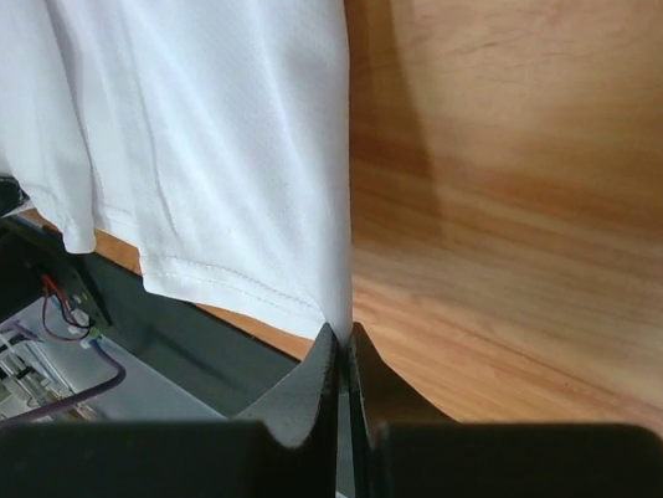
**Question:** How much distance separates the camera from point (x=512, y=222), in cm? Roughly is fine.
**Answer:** 12 cm

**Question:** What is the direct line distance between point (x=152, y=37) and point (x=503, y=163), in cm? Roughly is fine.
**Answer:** 11 cm

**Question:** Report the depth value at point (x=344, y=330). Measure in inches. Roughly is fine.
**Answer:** 5 in

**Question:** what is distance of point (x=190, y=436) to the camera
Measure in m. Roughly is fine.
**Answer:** 0.03 m

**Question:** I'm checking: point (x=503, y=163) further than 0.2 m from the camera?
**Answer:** no

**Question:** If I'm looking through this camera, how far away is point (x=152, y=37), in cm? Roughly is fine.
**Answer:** 15 cm

